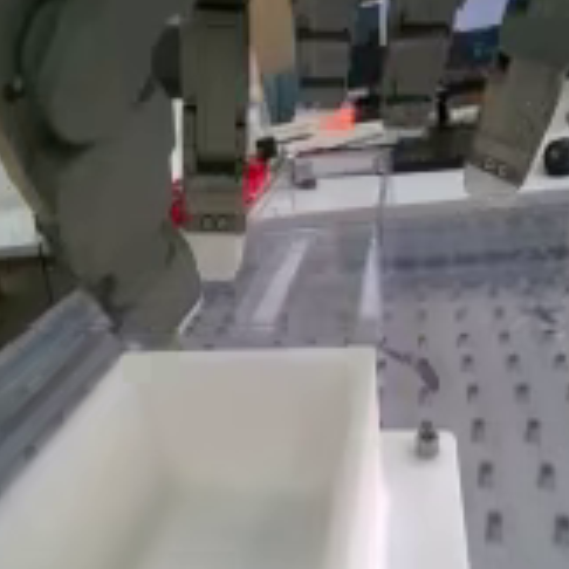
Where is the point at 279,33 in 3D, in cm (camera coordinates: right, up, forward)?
(-2.9, 107.4, 270.1)

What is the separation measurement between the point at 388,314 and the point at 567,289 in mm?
123

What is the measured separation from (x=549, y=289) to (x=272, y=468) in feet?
0.777

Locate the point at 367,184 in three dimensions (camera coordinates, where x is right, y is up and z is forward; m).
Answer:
(0.082, 0.075, 0.476)

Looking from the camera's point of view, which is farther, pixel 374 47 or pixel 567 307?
pixel 374 47

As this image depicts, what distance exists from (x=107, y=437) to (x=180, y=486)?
0.043 metres

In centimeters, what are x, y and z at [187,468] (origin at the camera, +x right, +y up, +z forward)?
(-4.2, -6.0, 21.0)

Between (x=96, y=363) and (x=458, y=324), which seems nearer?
(x=458, y=324)

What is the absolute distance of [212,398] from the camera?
0.196m

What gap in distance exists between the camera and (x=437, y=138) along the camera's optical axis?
1023 millimetres

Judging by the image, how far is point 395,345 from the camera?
12.18 inches

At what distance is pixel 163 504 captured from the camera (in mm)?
208

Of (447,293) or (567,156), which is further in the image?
(567,156)

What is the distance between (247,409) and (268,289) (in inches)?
8.42

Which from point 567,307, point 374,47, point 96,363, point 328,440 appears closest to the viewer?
point 328,440

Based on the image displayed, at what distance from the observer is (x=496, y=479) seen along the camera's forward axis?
0.205 metres

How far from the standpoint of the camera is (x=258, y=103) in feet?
4.108

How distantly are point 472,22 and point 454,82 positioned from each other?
0.317 feet

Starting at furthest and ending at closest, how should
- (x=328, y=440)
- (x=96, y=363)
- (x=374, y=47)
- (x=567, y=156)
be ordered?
(x=374, y=47) → (x=567, y=156) → (x=96, y=363) → (x=328, y=440)

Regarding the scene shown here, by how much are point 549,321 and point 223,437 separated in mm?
219

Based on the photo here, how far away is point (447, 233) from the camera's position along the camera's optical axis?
445 millimetres

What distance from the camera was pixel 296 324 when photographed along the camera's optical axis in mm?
354

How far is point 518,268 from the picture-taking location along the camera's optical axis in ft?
1.208
